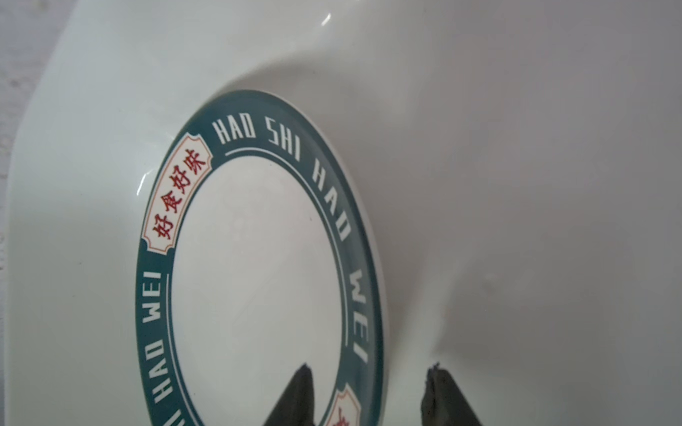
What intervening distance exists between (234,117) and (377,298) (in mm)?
104

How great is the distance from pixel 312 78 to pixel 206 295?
0.122m

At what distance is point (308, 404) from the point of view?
9.0 centimetres

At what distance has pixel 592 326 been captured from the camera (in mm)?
82

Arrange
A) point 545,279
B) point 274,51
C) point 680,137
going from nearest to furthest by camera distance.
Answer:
point 680,137
point 545,279
point 274,51

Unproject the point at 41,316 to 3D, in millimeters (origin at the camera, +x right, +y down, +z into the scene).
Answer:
(-164, 53, 205)

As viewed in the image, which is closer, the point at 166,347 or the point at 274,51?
the point at 274,51

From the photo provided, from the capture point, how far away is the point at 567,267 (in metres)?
0.085

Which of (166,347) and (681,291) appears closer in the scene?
(681,291)

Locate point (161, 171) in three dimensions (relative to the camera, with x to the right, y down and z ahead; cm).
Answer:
(-10.1, -2.3, 20.1)

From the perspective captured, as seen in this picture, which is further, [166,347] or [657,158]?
[166,347]

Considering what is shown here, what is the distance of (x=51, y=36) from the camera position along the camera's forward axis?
0.181 metres

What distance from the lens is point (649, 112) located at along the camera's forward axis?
7.1cm

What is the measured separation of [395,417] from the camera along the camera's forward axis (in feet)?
0.394

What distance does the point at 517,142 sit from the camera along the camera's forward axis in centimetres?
9.1

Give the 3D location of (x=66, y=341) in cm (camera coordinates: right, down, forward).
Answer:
(-15.3, 6.7, 20.8)

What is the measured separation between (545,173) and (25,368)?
0.859 ft

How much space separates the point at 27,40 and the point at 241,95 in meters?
0.121

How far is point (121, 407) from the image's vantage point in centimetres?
21.3

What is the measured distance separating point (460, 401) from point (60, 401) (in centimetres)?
22.2

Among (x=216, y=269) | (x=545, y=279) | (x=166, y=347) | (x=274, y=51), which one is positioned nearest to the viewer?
(x=545, y=279)

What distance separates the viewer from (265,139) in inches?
5.78
